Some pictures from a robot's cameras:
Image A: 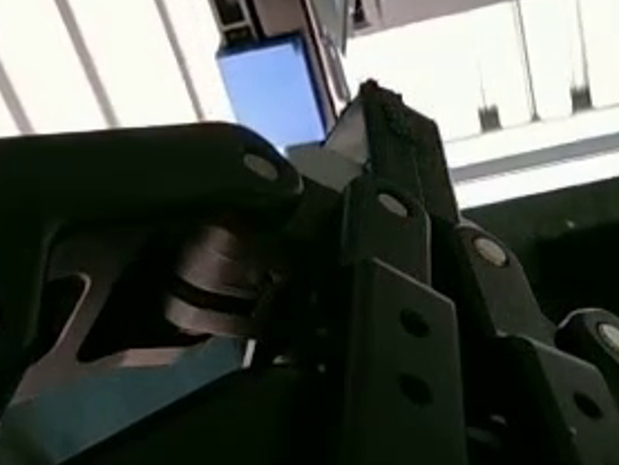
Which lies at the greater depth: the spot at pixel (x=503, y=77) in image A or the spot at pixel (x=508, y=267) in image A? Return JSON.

{"value": "spot at pixel (x=503, y=77) in image A"}

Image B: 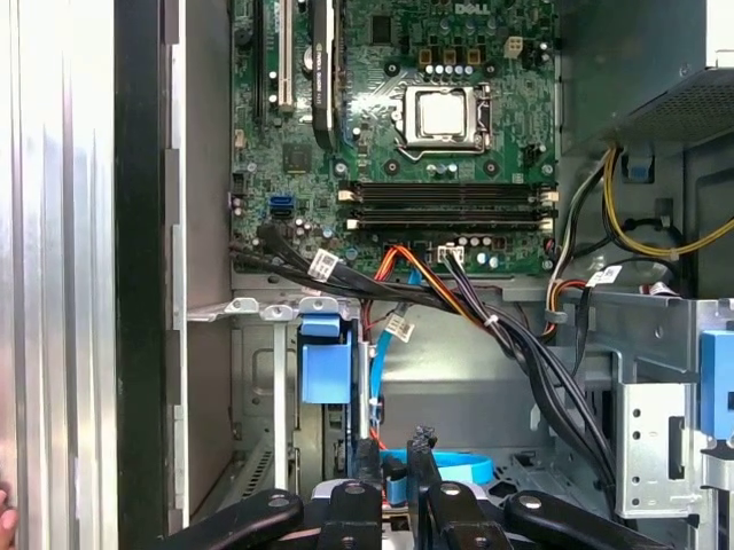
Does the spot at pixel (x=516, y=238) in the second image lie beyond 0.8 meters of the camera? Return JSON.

{"value": false}

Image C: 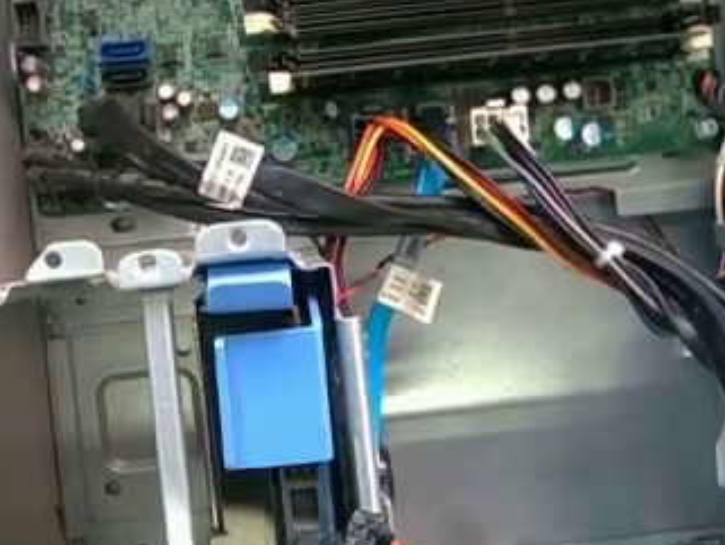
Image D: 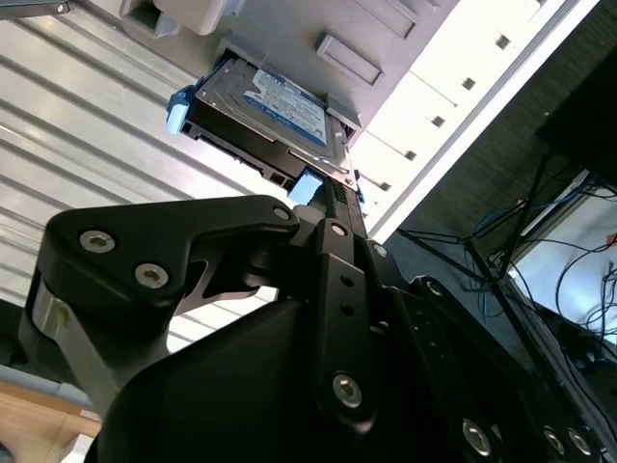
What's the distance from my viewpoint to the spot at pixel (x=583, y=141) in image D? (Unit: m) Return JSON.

{"value_m": 1.025}

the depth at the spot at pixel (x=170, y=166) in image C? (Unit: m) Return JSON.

{"value_m": 0.250}

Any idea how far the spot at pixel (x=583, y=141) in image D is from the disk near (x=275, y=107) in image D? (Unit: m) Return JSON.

{"value_m": 1.112}

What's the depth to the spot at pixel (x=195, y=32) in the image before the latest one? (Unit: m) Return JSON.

{"value_m": 0.306}

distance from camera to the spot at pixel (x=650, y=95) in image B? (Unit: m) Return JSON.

{"value_m": 0.245}

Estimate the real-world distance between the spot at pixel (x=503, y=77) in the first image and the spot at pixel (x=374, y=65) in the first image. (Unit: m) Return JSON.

{"value_m": 0.055}

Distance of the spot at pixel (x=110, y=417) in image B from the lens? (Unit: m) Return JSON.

{"value_m": 0.355}

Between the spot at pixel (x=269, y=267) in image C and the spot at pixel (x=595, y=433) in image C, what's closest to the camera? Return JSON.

{"value": "spot at pixel (x=269, y=267) in image C"}

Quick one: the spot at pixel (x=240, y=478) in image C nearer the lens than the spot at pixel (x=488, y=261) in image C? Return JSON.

{"value": true}

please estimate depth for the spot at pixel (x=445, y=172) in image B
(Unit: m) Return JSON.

{"value_m": 0.343}

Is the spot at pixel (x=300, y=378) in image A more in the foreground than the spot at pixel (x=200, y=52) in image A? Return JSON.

{"value": true}

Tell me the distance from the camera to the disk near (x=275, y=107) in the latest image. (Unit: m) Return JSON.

{"value_m": 0.241}

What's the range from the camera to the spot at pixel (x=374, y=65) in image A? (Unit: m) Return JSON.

{"value_m": 0.371}

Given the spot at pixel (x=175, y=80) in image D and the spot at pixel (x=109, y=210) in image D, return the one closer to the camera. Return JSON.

{"value": "spot at pixel (x=109, y=210) in image D"}

